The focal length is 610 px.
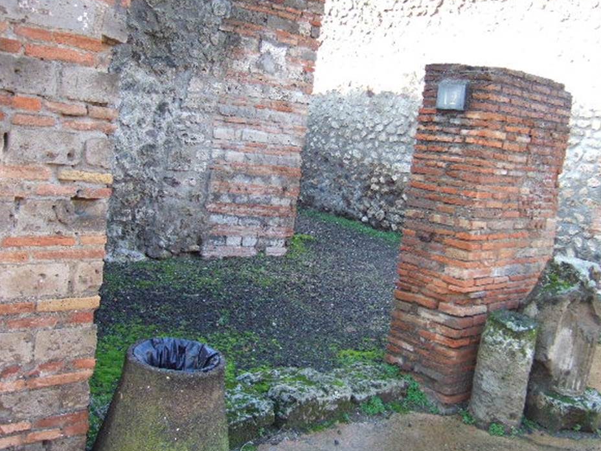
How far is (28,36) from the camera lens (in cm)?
241

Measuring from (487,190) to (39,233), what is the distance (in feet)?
10.0

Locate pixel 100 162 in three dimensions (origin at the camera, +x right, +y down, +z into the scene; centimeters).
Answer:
(-88, -28, 268)

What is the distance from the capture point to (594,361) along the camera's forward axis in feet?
20.0

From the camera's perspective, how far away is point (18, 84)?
2420 millimetres

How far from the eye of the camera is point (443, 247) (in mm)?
4522

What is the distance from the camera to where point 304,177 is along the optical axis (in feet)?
42.1

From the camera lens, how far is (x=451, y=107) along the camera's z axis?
14.4 ft

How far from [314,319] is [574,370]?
2.27 metres

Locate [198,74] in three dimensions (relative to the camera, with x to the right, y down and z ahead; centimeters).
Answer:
(-116, -172, 692)

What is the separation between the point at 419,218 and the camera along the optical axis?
4687 millimetres

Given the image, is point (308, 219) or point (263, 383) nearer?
point (263, 383)

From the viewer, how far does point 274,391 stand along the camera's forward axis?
4.00 m

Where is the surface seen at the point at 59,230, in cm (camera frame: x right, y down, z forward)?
(-104, 2, 262)

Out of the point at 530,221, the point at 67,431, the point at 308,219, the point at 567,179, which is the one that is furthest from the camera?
the point at 308,219

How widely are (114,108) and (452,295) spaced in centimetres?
284

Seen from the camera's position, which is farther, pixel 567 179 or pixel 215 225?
pixel 567 179

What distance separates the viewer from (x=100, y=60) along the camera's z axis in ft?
8.54

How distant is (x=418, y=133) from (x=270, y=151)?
3.04 metres

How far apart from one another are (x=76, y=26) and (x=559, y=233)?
7.98 meters

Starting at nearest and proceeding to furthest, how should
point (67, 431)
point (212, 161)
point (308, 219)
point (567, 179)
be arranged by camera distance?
point (67, 431)
point (212, 161)
point (567, 179)
point (308, 219)

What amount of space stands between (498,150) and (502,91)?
0.42 m

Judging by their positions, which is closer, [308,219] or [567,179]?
[567,179]
